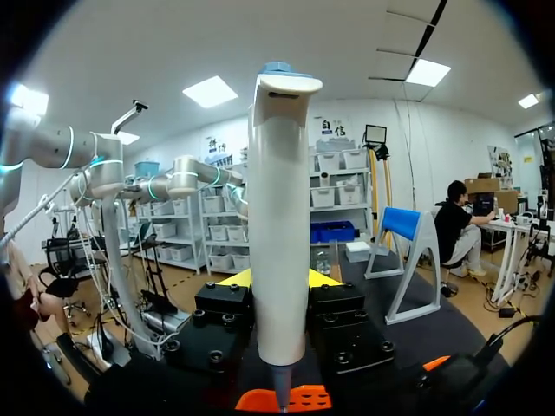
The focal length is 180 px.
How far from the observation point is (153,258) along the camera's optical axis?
9.610 ft

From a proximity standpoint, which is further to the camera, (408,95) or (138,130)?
(138,130)

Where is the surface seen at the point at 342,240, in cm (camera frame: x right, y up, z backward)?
(71.3, -44.6, -202.8)

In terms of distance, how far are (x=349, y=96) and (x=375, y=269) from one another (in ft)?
8.940

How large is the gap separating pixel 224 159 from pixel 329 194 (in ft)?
6.287

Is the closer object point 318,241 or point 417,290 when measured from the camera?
point 417,290

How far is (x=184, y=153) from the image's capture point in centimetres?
322.4

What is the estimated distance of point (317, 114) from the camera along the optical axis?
262.0 centimetres

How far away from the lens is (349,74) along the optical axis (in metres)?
1.839

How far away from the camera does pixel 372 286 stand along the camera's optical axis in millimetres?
526

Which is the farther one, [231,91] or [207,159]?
[207,159]

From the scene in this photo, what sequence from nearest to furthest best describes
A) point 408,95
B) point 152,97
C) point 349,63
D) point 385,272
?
point 385,272, point 349,63, point 152,97, point 408,95

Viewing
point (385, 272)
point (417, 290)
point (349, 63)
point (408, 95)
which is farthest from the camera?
point (408, 95)

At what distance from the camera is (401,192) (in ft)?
7.689

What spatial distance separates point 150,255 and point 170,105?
291.4 cm

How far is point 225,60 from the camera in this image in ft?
4.939

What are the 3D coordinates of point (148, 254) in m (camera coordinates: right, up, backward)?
(-2.794, -1.100, -3.011)

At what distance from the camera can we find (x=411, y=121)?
2.254 meters

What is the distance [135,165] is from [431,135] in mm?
5591

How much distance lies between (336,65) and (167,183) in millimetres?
2190

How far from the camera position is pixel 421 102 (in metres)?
2.158

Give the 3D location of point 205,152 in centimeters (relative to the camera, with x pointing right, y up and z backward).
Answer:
(-138.6, 92.7, -309.4)

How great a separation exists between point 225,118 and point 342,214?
260.7 centimetres
